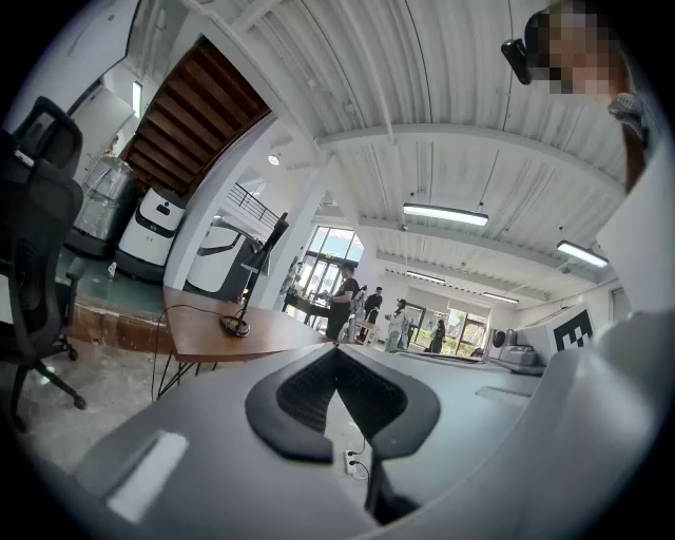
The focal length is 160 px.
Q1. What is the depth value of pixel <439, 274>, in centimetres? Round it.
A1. 427 cm

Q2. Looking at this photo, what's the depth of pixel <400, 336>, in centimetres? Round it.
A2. 307 cm

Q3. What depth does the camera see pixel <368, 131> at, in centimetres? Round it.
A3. 146 cm

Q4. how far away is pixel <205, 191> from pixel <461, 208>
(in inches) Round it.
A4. 144 in

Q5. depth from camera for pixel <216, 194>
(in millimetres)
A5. 1209 mm

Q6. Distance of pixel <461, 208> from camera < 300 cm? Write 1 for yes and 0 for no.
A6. 1

